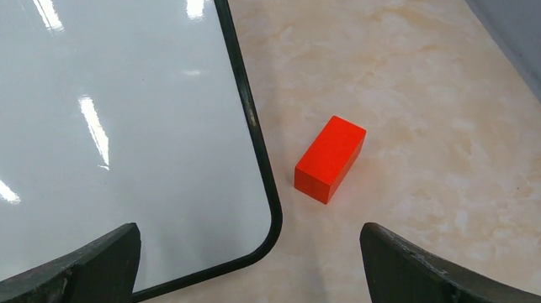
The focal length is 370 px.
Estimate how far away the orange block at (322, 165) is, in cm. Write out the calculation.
Actual size ≈ 5.6 cm
Edges: (305, 194), (351, 122)
Size in pixels = √((351 − 305)² + (194 − 122)²) = 85 px
Distance from the camera = focal length × actual size / size in pixels = 370 × 5.6 / 85 = 24.4 cm
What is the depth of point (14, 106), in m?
0.152
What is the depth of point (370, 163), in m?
0.252
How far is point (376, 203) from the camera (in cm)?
23.6
